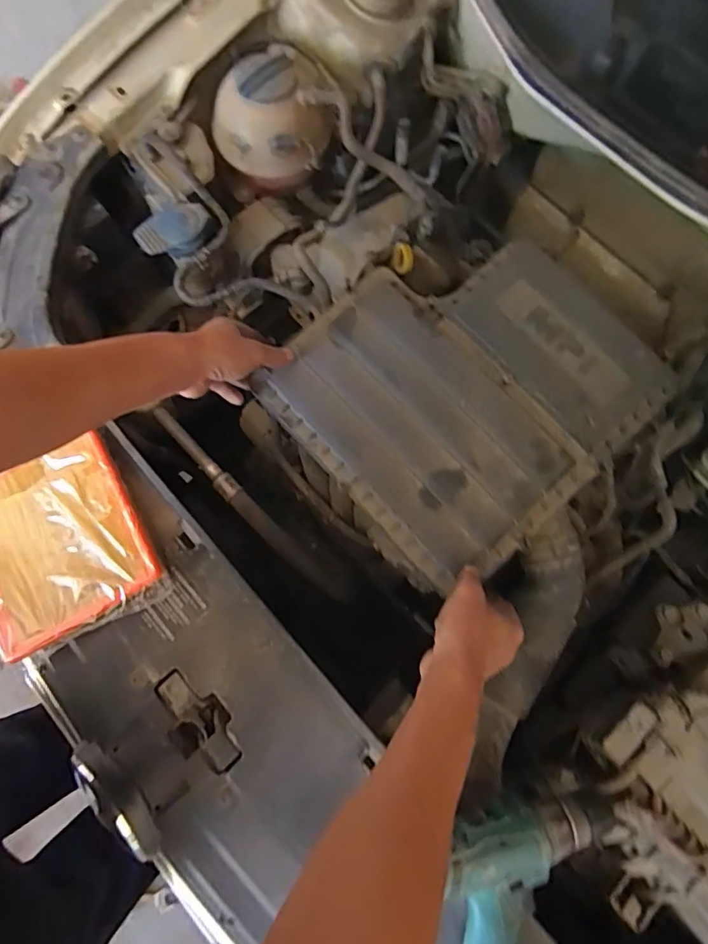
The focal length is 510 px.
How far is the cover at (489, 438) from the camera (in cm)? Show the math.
Edges: (350, 497), (577, 281)
Actual span ≈ 34.8 cm
Span in pixels = √((577 − 350)² + (497 − 281)²) = 313 px
Distance from the camera = focal length × actual span ÷ span in pixels = 510 × 34.8 ÷ 313 = 56.7 cm
